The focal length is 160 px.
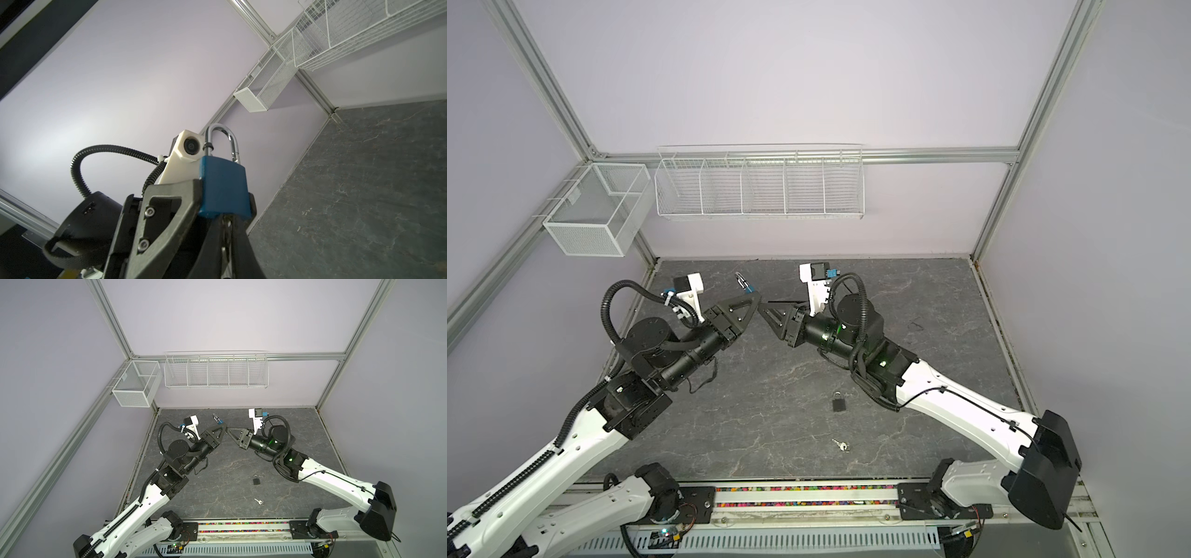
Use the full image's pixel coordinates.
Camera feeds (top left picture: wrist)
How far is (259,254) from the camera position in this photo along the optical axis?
535 mm

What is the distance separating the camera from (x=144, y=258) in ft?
0.335

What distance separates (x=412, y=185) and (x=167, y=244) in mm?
508

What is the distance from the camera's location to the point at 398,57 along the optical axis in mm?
435

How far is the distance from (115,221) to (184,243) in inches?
4.02

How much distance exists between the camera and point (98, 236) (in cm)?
16.9

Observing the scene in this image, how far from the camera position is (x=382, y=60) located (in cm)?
46.6

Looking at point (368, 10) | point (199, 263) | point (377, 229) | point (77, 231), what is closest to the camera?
point (199, 263)

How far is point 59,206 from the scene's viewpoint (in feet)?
1.752

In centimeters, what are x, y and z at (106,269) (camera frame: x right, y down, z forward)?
(-8.7, 9.2, 11.5)

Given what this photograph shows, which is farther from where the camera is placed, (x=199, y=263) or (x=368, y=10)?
(x=368, y=10)

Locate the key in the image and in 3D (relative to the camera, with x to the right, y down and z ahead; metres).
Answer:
(226, 224), at (0.000, 0.046, 0.084)

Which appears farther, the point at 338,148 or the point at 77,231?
the point at 338,148

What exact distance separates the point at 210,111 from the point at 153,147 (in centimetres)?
25.4

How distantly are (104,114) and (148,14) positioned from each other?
37.0 cm

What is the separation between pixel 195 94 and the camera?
0.618 metres

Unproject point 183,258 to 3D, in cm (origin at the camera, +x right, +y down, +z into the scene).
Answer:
(-3.5, 9.8, 13.1)

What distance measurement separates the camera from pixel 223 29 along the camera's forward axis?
63.3 cm
